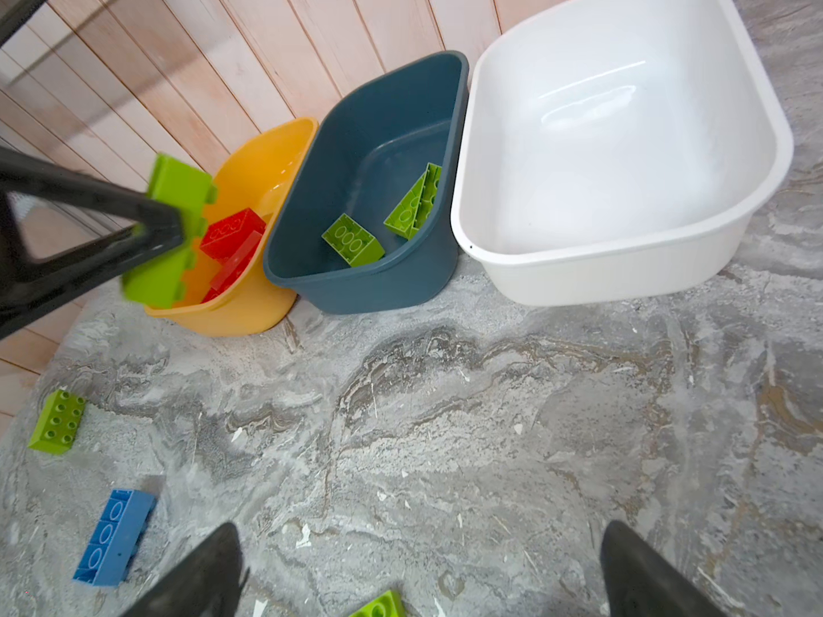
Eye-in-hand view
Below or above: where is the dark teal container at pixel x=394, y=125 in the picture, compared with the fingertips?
above

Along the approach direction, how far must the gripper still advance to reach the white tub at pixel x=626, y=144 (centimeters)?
approximately 26.4 cm

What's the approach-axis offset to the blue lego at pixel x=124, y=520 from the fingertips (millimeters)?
approximately 152 mm

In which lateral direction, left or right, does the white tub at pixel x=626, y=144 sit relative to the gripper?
right

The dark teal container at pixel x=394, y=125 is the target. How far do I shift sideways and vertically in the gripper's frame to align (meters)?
left: 0.036 m, up: 0.084 m

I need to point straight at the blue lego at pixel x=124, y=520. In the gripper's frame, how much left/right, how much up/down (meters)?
left: 0.249 m, down: 0.187 m

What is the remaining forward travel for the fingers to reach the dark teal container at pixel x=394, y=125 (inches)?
approximately 16.4 in

